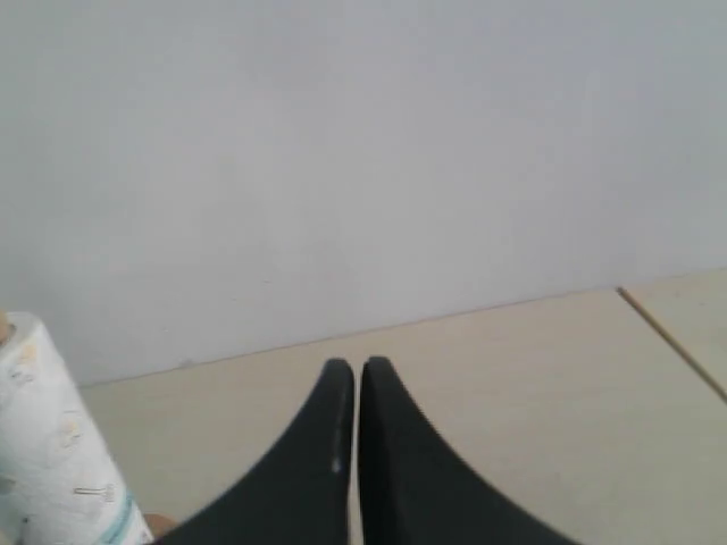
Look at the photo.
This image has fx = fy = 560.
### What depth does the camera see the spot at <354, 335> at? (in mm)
780 mm, roughly.

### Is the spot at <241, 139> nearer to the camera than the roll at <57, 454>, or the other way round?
Closer: the roll at <57, 454>

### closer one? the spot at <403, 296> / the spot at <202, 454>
The spot at <202, 454> is closer.

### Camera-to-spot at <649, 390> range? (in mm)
Approximately 591 mm.

